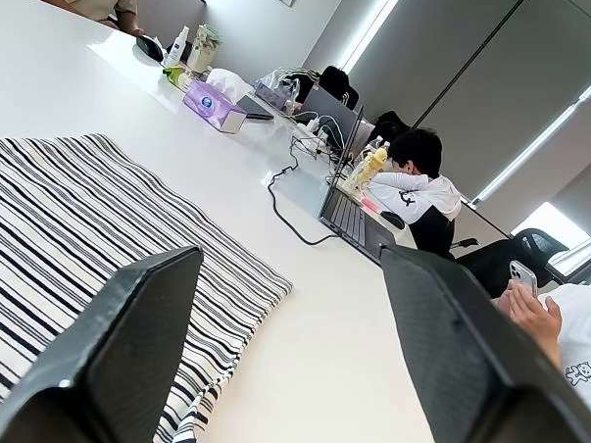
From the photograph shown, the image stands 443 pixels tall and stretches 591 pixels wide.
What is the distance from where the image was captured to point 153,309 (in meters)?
0.068

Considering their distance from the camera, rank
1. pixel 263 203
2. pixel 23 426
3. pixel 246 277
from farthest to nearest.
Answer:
pixel 263 203 → pixel 246 277 → pixel 23 426

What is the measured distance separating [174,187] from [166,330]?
35.0 cm

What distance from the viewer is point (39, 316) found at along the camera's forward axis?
0.607 feet

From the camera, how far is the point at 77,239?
24.3cm

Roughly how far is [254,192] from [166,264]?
0.470 meters

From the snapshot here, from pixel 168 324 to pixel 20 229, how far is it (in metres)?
0.225

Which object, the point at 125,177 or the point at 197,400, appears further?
the point at 125,177

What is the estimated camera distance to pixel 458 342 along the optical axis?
0.060 metres

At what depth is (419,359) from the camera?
0.073 meters

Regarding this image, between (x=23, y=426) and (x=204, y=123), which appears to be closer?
(x=23, y=426)

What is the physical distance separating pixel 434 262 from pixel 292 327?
0.273 m

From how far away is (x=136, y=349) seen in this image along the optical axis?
62mm

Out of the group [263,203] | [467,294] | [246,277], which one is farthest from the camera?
[263,203]

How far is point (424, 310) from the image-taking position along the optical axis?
71 mm

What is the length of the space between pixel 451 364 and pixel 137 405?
0.067 m

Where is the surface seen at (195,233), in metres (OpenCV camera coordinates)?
(-0.116, 0.014, 0.343)

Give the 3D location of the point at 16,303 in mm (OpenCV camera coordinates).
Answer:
(-175, 51, 182)

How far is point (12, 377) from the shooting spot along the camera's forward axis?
6.09 inches

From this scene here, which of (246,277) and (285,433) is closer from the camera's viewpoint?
(285,433)

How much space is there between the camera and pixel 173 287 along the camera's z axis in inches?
3.12

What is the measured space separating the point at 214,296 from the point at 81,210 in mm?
142

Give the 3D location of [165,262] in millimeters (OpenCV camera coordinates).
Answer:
(-34, 11, 77)
